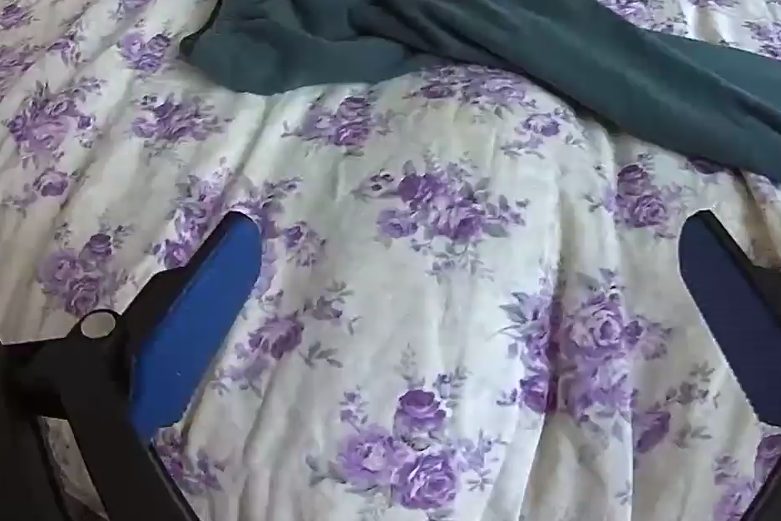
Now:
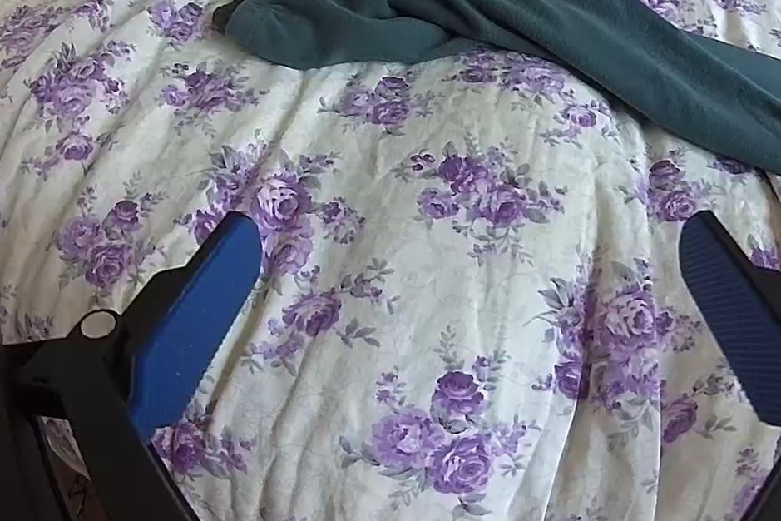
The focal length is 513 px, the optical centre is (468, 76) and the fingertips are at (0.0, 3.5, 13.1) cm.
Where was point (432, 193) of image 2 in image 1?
[391, 212]
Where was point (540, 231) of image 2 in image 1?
[500, 246]
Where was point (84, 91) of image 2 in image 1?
[58, 128]
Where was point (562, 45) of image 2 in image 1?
[523, 55]
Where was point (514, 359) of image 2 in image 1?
[476, 375]
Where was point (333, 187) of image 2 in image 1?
[295, 211]
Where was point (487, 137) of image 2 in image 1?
[446, 153]
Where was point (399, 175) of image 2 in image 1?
[359, 196]
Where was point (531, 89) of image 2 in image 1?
[491, 101]
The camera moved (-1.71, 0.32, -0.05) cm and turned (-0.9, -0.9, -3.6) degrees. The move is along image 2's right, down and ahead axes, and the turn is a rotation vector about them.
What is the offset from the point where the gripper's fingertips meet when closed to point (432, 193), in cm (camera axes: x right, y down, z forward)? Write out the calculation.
Same point in image 1: (391, 212)
Lens distortion: small
Without the rotation = (391, 212) rotated by (0.9, 0.9, 3.6) degrees = (391, 198)
Disparity in x = 391 - 432 = -41 px
Pixels from centre = 391 - 468 = -77 px
Depth = (focal length * move right - pixels from centre * move ahead) / disparity = (513 * (-1.71) - (-77) * (-0.05)) / (-41) = (-877.23 - 3.85) / (-41) = -881.08 / (-41) = 21.5 cm
Right of the camera = (x - centre x) * depth / focal length = (432 - 468) * 21.5 / 513 = -1.5 cm
Down from the camera = (y - centre y) * depth / focal length = (193 - 76) * 21.5 / 513 = 4.9 cm
Offset = (right, down, depth) - fingertips = (-1.5, 4.9, 21.5) - (0.0, 3.5, 13.1) = (-1.5, 1.4, 8.4) cm
If I closed now, would that point be between the fingertips? no
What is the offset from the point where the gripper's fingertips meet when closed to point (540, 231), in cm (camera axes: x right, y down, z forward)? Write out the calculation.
Same point in image 1: (500, 246)
Lens distortion: small
Without the rotation = (500, 246) rotated by (0.9, 0.9, 3.6) degrees = (497, 239)
Disparity in x = 497 - 540 = -43 px
Pixels from centre = 497 - 468 = 29 px
Depth = (focal length * move right - pixels from centre * move ahead) / disparity = (513 * (-1.71) - 29 * (-0.05)) / (-43) = (-877.23 - (-1.45)) / (-43) = -875.78 / (-43) = 20.4 cm
Right of the camera: about 3.0 cm
Down from the camera: about 6.4 cm
Offset = (right, down, depth) - fingertips = (3.0, 6.4, 20.4) - (0.0, 3.5, 13.1) = (3.0, 2.9, 7.3) cm
If I closed now, would that point be between the fingertips? no
